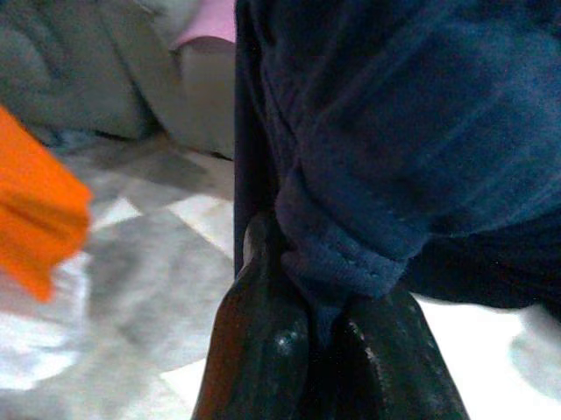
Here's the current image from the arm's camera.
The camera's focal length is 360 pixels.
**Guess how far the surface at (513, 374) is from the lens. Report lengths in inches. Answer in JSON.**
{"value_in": 28.4}

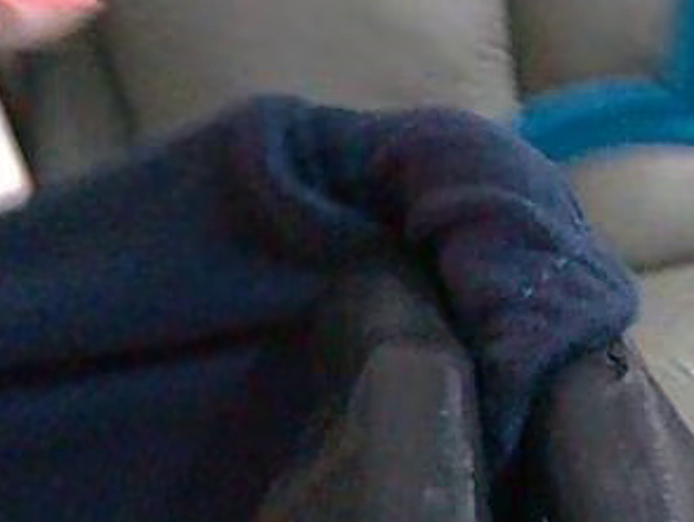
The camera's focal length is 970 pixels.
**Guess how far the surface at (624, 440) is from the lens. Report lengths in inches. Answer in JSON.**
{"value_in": 2.5}

